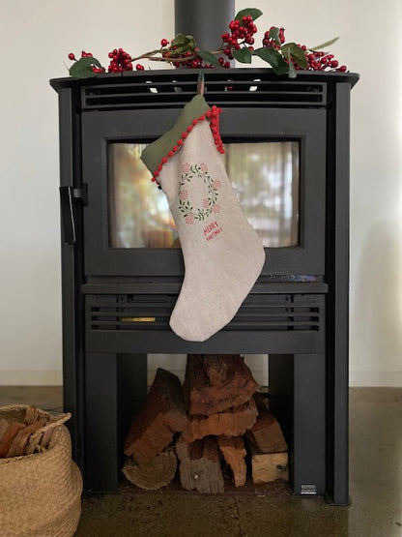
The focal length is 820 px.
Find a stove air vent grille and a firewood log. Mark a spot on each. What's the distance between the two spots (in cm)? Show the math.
Stove air vent grille: at (215, 90), depth ≈ 166.1 cm
Firewood log: at (157, 419), depth ≈ 173.1 cm
Offset in the image plane ≈ 69.3 cm
Depth offset = 173.1 - 166.1 = 7.0 cm
Distance = sqrt(offset in the image plane^2 + depth offset^2) = sqrt(69.3^2 + 7.0^2) = 69.7 cm
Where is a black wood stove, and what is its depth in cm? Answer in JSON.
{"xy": [152, 270], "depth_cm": 166.2}
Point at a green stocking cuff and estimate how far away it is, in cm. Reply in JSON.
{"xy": [180, 134], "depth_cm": 160.4}
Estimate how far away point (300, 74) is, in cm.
163.6
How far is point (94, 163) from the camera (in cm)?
167.5
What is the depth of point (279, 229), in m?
1.677
